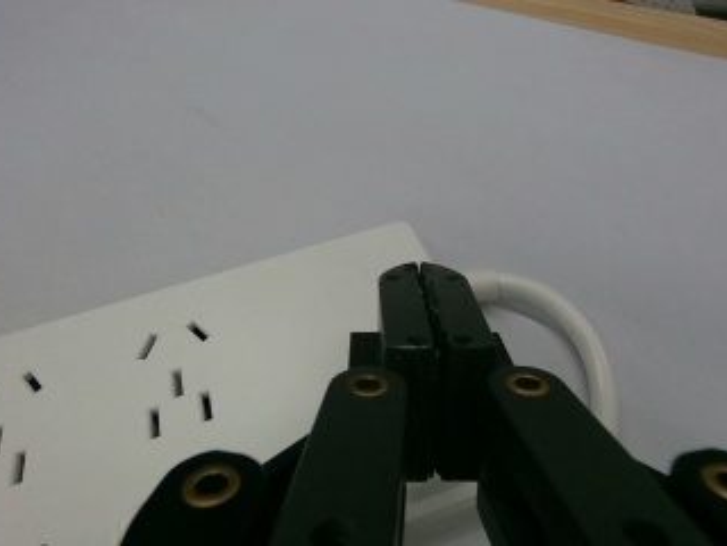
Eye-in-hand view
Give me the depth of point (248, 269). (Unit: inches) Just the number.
5.9
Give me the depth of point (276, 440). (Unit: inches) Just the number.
4.4
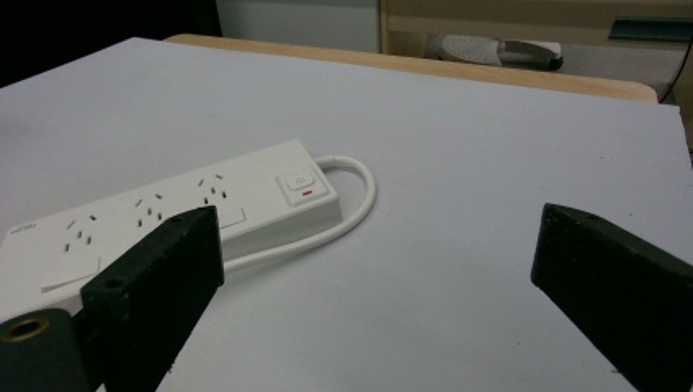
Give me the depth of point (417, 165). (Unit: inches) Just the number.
11.5
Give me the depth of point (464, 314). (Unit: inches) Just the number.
7.5
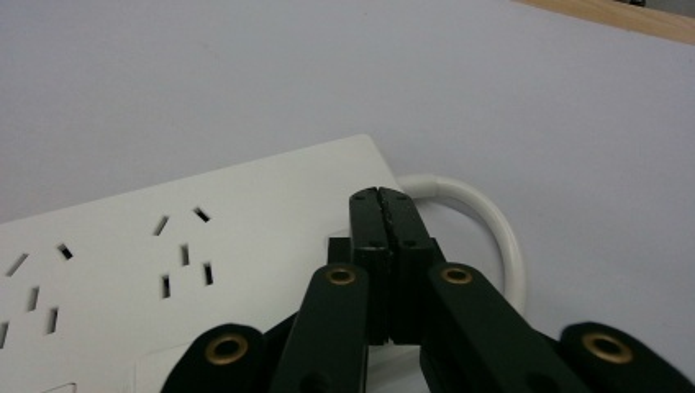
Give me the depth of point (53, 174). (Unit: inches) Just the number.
6.5
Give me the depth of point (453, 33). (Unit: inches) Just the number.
9.5
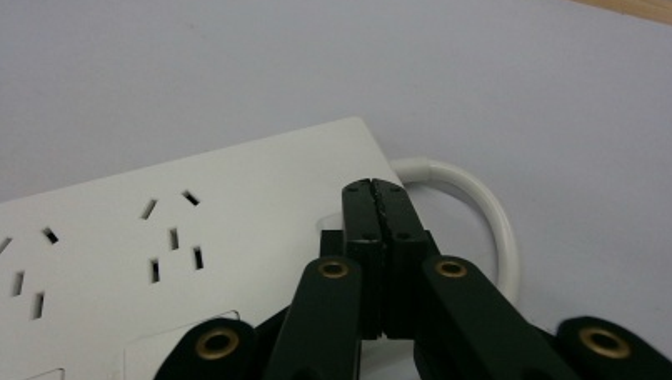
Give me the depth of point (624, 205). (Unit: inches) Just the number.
5.8
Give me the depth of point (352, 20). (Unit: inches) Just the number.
9.2
